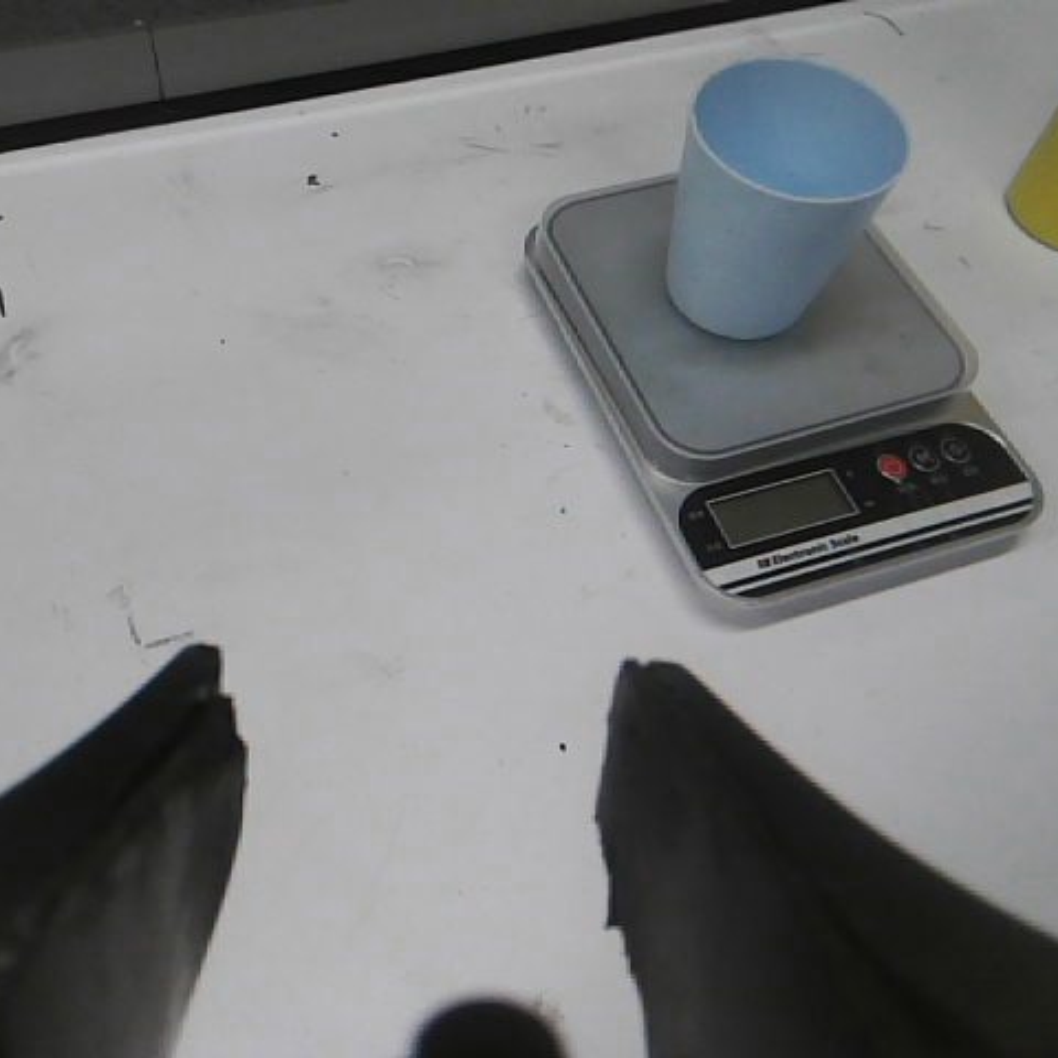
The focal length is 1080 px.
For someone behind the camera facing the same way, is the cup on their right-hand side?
Yes
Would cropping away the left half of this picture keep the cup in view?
Yes
